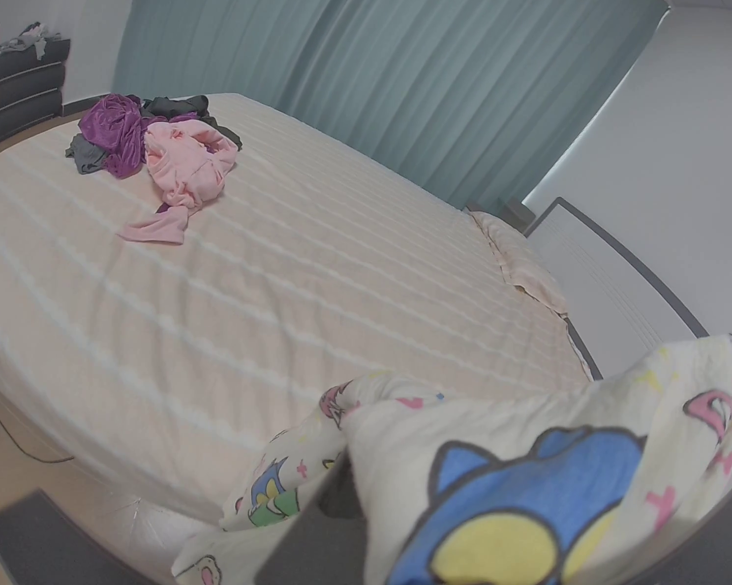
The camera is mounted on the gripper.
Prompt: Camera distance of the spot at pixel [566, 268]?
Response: Close to 1083 mm.

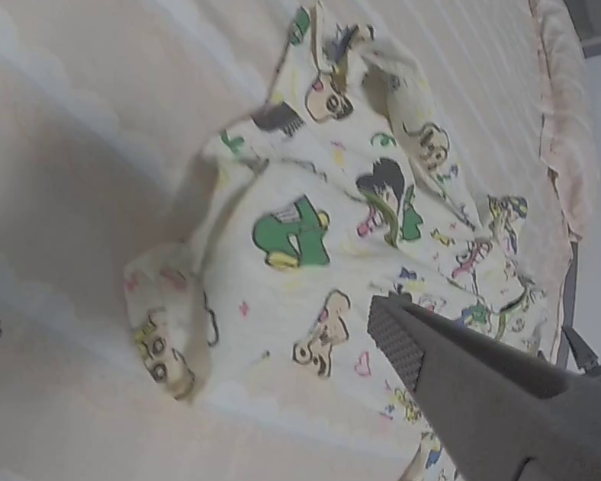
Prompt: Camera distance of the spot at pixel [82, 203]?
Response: Close to 143 mm.

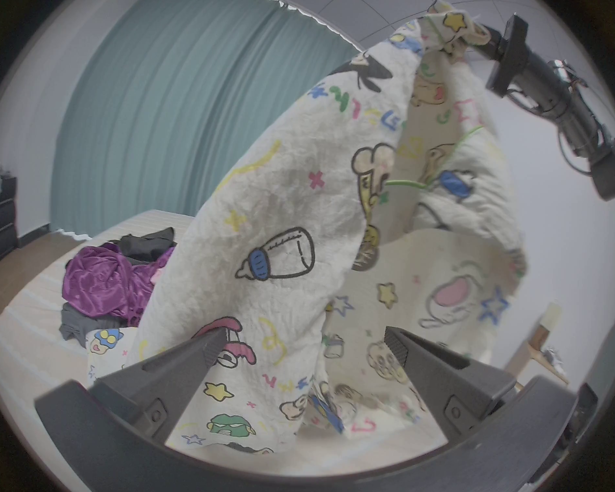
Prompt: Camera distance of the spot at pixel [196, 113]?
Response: Close to 969 mm.

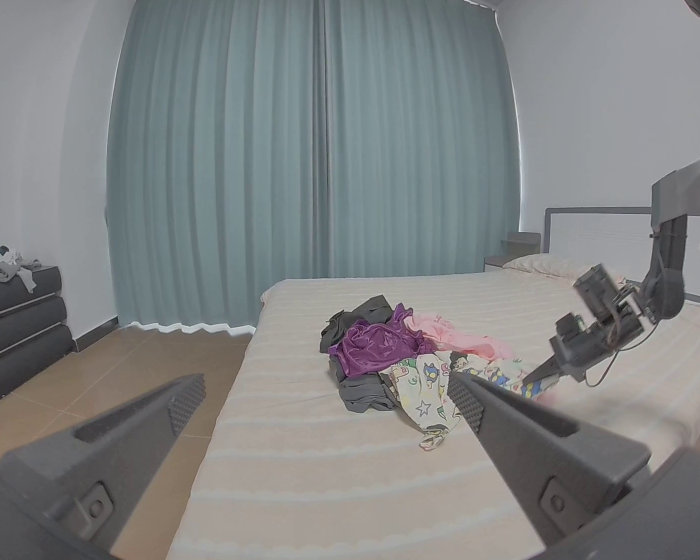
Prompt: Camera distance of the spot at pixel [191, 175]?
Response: Close to 1461 mm.

